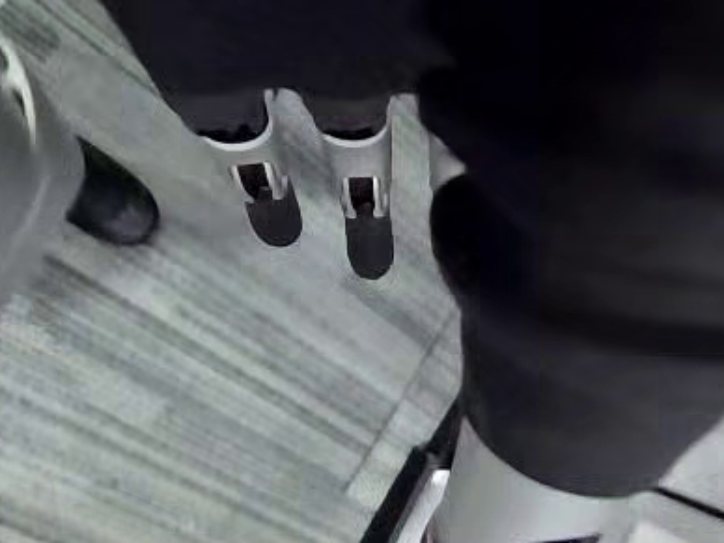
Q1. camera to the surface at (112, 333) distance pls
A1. About 59.9cm.

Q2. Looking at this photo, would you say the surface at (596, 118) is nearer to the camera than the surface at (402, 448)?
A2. Yes.

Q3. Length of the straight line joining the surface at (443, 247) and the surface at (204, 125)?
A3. About 9.3cm.

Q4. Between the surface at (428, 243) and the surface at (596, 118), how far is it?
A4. About 65.4cm.

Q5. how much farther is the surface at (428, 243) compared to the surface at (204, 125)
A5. About 54.9cm.

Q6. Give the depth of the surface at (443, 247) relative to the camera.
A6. About 9.1cm.

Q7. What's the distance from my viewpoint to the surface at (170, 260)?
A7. About 61.6cm.

